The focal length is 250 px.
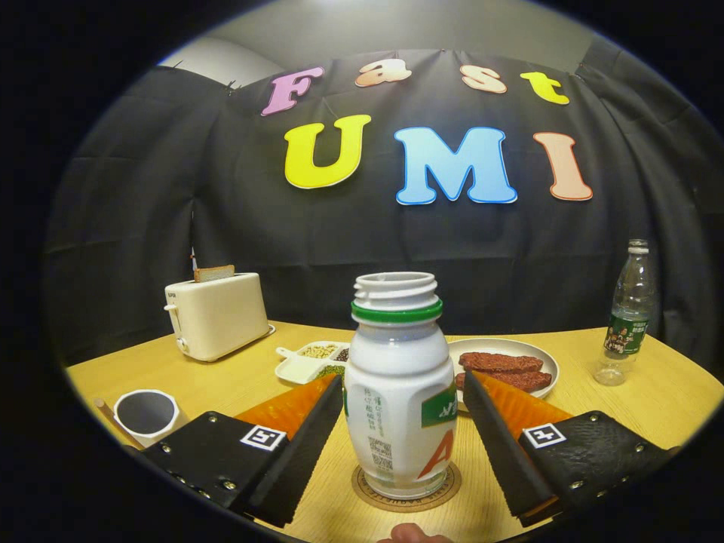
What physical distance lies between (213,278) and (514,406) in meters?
0.566

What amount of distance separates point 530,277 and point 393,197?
1.585 ft

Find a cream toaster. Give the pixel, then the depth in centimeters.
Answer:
(216,315), 43.6 centimeters

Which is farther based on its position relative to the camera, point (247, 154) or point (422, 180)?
point (247, 154)

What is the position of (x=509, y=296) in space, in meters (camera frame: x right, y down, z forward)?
(0.413, 0.078, 0.607)

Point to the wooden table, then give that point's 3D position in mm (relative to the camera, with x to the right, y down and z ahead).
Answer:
(219, 381), at (-249, 200, 322)

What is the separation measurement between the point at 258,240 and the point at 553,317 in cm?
103.1

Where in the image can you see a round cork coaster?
[368,492]

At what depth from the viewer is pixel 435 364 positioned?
9.8cm

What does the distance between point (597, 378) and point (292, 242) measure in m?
0.874

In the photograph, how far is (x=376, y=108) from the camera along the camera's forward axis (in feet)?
2.281

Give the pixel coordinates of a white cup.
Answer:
(145, 415)

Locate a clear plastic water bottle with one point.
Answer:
(628, 313)

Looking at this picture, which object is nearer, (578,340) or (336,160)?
(578,340)

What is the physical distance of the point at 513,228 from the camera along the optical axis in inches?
23.36

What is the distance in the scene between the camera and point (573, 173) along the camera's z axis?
0.508 meters

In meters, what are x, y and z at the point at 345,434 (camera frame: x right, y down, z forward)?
(-0.026, 0.192, 0.205)

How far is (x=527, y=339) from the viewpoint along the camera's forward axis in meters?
0.399

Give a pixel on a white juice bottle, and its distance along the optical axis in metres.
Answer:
(400, 377), 0.095 metres

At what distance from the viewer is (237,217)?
2.880 feet

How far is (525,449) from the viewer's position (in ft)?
0.165

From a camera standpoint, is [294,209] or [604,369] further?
[294,209]

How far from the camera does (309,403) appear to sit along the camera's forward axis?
0.343ft
